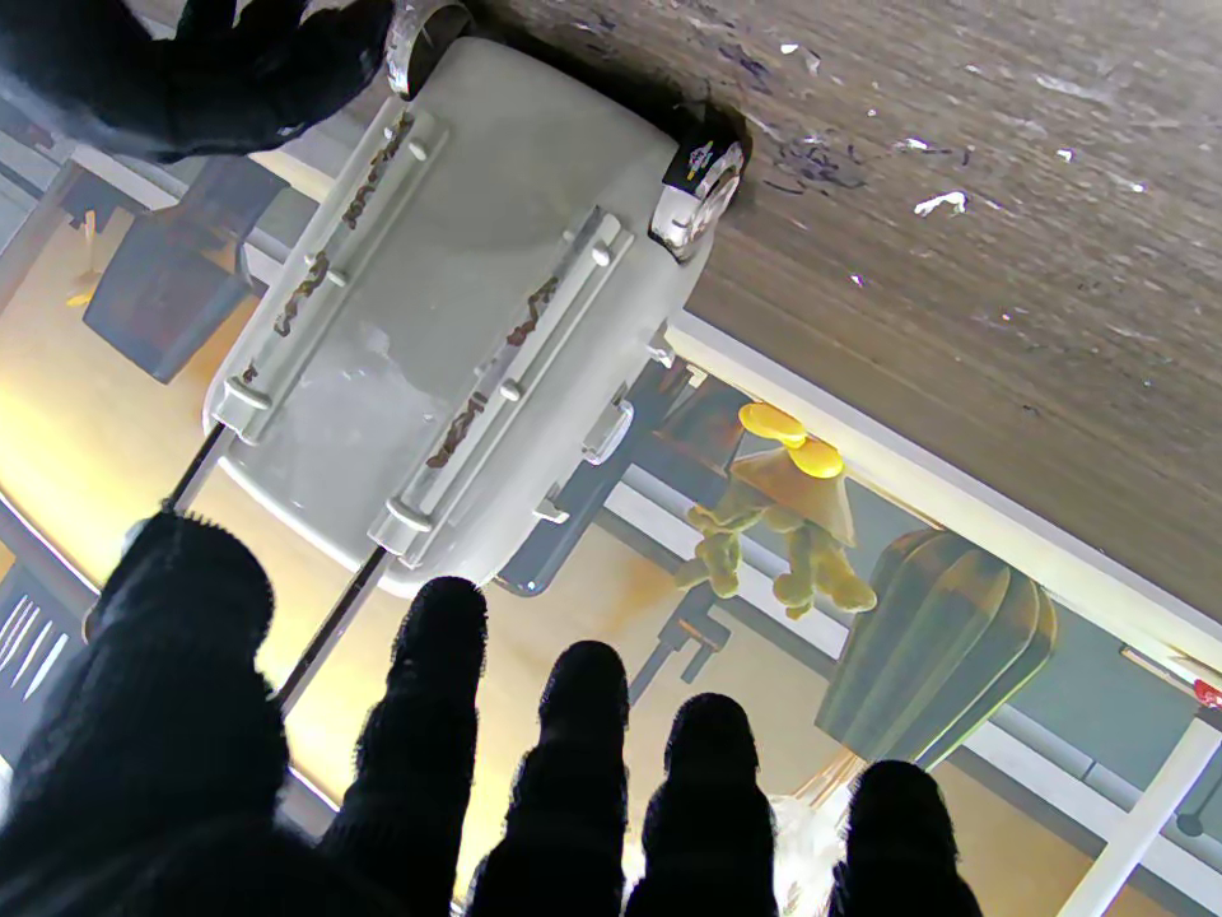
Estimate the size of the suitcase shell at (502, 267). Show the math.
Physical span ≈ 26.8 cm
Endpoints: (327, 551), (607, 99)
Span in the image = sqrt((607 - 327)^2 + (551 - 99)^2) = 532 px
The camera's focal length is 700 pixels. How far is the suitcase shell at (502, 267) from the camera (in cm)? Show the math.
Depth = focal length * physical span / span in the image = 700 * 26.8 / 532 = 35.3 cm
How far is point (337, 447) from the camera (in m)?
0.368
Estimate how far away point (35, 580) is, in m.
0.738
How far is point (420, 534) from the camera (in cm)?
35.3
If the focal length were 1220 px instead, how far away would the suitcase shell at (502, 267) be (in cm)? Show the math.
Depth = focal length * physical span / span in the image = 1220 * 26.8 / 532 = 61.5 cm
